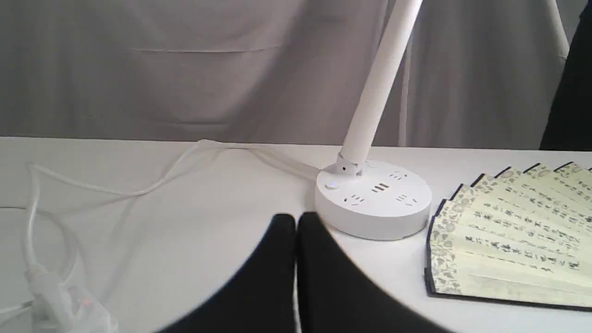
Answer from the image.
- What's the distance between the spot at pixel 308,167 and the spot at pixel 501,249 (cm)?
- ~27.8cm
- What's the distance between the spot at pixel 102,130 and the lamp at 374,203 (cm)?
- ~130.7cm
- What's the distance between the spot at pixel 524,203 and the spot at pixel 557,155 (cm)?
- ~20.8cm
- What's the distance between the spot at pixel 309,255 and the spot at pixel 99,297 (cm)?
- ~35.8cm
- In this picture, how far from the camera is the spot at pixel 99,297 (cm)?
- ~37.9cm
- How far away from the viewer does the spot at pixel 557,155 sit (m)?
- ~0.693m
